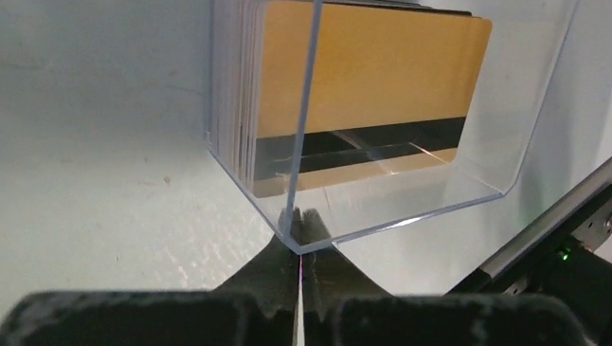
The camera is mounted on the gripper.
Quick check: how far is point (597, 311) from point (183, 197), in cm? Best guess: 31.4 cm.
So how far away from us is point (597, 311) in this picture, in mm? That's 298 mm.
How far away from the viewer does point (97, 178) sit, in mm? That's 129 mm.
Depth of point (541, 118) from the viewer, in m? Approximately 0.259 m.
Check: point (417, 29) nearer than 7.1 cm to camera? nope
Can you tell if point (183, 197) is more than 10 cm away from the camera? yep
